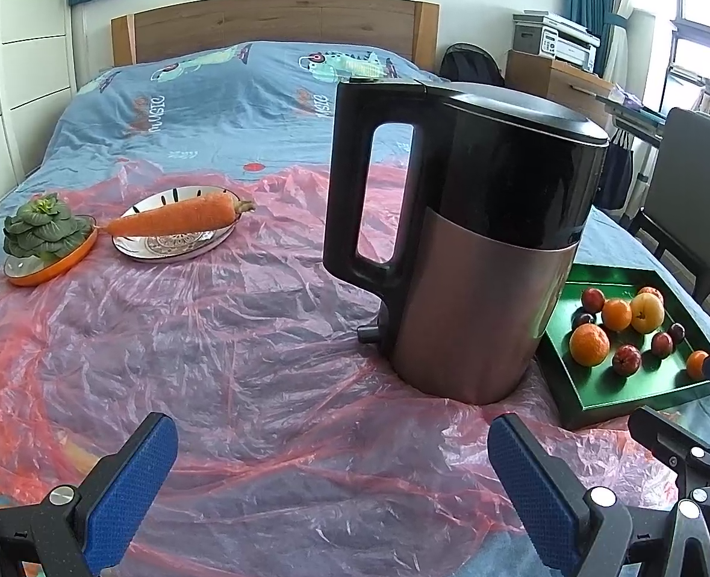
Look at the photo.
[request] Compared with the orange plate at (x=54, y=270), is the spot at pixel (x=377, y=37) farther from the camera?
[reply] yes
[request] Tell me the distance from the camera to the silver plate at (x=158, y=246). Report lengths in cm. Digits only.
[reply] 43.1
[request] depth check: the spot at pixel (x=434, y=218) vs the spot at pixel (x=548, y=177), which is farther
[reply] spot at pixel (x=434, y=218)
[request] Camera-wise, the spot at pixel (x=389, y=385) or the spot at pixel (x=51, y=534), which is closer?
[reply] spot at pixel (x=51, y=534)
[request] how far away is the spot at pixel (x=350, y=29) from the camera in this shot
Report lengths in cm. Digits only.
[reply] 142.2
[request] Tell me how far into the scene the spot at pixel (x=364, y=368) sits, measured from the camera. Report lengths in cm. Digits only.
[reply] 31.4
